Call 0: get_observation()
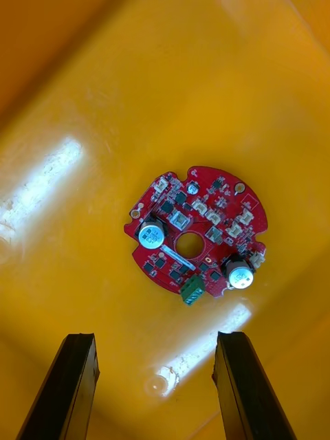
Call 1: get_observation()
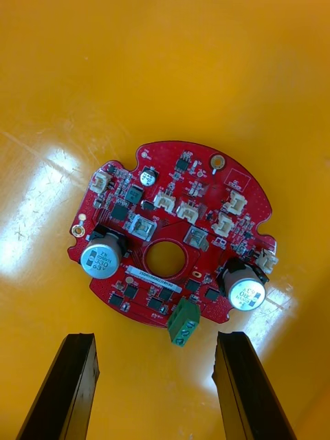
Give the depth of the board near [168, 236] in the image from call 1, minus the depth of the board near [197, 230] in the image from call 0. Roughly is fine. -56 millimetres
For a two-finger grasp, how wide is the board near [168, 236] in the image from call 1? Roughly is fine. 84 millimetres
